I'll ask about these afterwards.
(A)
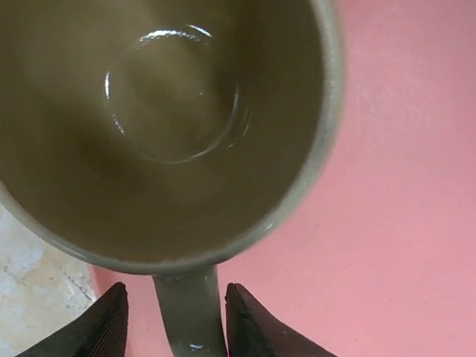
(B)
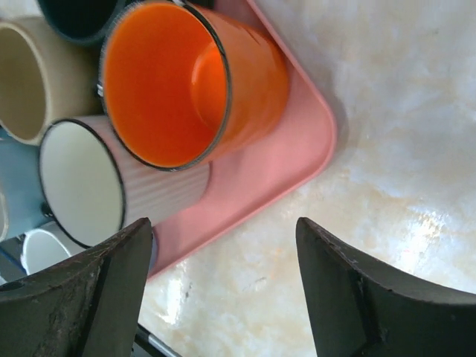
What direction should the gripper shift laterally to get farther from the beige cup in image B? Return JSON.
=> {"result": "right"}
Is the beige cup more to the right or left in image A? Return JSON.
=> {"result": "left"}
